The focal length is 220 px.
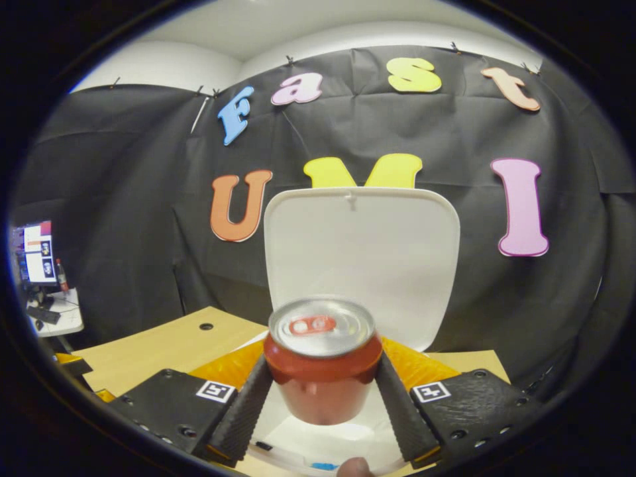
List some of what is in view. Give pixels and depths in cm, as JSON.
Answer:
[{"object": "pop can", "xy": [322, 361], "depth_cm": 8.2}, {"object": "raised lid", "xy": [361, 259], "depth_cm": 18.3}]

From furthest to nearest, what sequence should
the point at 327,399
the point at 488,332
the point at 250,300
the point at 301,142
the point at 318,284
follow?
the point at 250,300
the point at 301,142
the point at 488,332
the point at 318,284
the point at 327,399

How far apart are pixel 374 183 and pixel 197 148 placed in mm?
904

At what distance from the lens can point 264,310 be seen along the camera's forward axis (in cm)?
72.4

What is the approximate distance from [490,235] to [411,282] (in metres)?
0.424

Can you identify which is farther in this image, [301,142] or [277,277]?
[301,142]

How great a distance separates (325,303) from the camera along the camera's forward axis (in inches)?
4.50

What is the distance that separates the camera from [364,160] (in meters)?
0.549

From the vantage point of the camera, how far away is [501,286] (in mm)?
384

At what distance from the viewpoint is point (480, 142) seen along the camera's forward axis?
15.90 inches

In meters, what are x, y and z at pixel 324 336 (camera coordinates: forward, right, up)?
(0.092, 0.003, -0.054)

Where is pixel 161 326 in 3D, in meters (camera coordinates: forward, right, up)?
(0.591, -0.631, -0.386)

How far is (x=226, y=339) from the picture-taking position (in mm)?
599

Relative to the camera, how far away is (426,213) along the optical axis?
15.3 centimetres

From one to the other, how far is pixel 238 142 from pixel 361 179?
57.8 centimetres

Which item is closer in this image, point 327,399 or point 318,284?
point 327,399

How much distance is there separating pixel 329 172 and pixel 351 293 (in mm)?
492

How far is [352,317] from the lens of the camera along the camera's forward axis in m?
0.103
